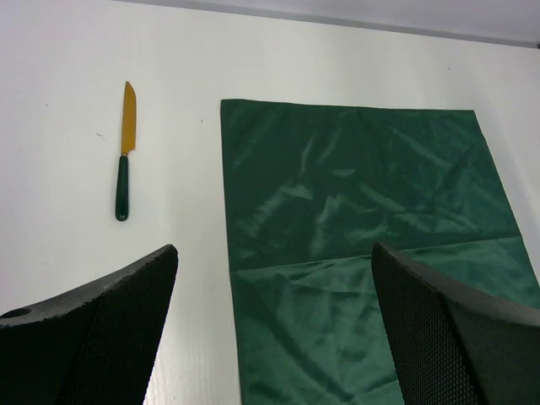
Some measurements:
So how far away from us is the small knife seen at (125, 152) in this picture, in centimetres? about 41.0 centimetres
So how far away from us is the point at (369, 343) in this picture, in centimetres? about 41.5 centimetres
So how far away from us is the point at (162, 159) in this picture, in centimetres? about 42.2 centimetres
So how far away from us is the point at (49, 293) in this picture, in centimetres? about 34.4 centimetres
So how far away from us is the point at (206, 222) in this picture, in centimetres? about 41.1 centimetres
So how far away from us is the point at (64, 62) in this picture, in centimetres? about 43.1 centimetres
